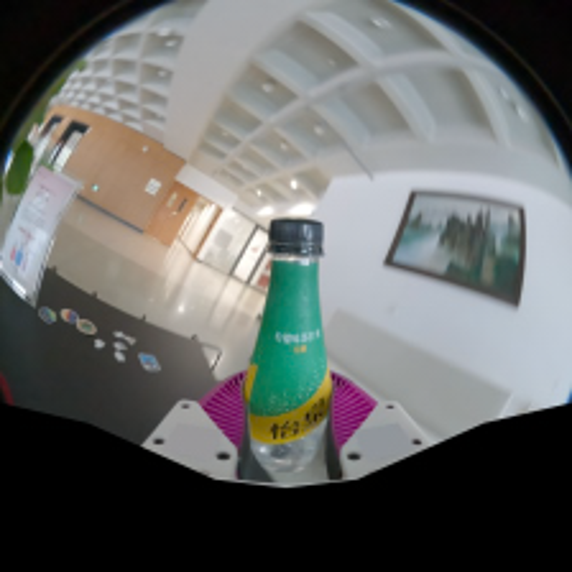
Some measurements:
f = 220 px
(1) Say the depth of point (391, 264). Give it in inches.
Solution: around 88.9 inches
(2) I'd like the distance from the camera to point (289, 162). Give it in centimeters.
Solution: around 437.4 centimeters
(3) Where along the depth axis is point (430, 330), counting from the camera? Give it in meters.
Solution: around 1.661 meters
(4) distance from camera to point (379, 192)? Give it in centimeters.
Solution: around 282.7 centimeters
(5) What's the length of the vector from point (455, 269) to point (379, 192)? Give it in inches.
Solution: around 66.8 inches
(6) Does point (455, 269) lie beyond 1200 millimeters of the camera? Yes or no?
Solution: yes
